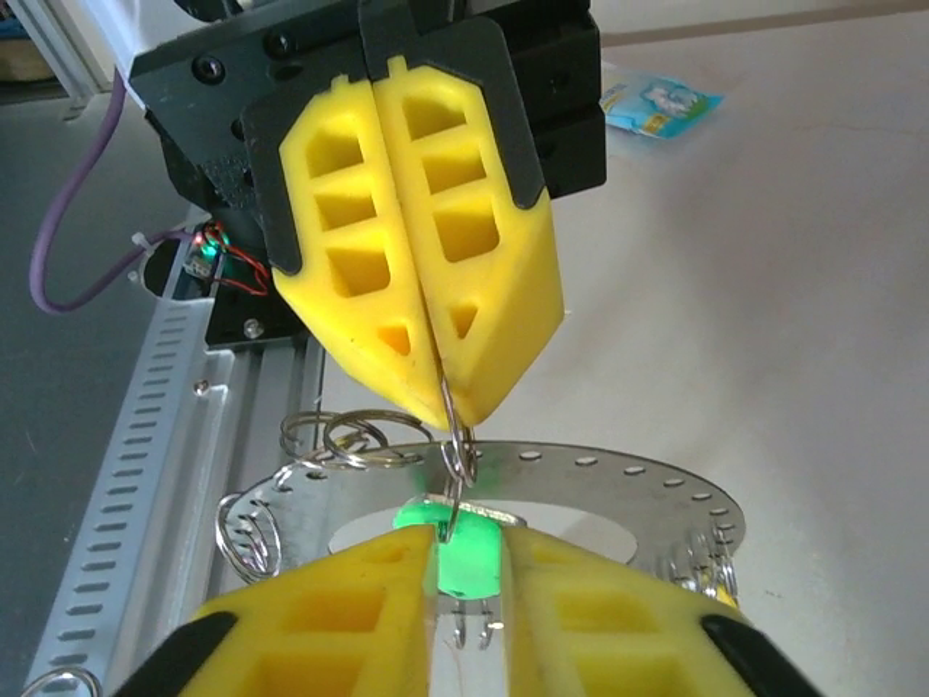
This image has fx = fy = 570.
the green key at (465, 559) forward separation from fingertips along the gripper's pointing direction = 0.02 metres
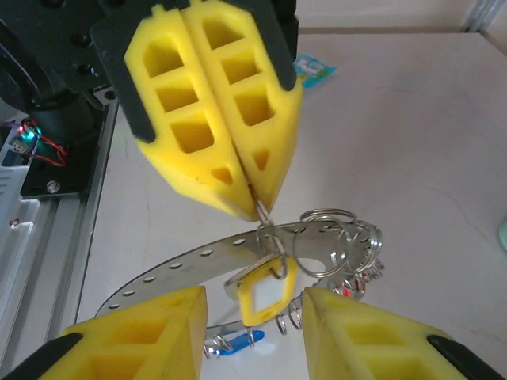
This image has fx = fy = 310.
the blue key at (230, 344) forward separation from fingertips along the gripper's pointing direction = 0.10 metres
